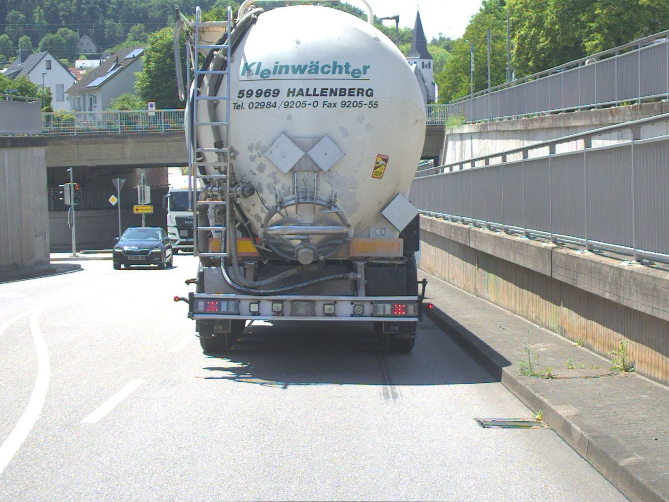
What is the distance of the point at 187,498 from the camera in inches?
317

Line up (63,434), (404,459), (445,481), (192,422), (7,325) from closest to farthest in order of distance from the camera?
(445,481), (404,459), (63,434), (192,422), (7,325)

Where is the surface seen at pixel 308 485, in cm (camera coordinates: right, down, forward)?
(-15, 137, 841)

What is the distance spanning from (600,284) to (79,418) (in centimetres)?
592

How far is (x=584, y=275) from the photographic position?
51.2ft

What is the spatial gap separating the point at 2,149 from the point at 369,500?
117 ft

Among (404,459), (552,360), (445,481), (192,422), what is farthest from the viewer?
(552,360)

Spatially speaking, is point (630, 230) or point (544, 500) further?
point (630, 230)

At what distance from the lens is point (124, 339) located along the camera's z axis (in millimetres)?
18688

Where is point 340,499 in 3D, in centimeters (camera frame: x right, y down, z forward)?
(3, 137, 796)

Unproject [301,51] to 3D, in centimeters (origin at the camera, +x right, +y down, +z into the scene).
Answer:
(-33, -196, 1418)

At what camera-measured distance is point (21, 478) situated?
851 cm

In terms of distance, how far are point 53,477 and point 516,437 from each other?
346cm

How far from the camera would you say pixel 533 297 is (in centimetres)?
2054

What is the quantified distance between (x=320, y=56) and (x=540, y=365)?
12.1 ft

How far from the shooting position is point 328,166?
14004 mm

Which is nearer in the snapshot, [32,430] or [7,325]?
[32,430]

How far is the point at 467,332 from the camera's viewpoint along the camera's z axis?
19.0m

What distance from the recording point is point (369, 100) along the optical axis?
46.3 ft

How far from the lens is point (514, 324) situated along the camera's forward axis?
19427 millimetres

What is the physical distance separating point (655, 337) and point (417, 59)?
3883mm

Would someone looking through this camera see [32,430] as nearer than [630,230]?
Yes

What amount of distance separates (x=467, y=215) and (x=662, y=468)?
924 inches
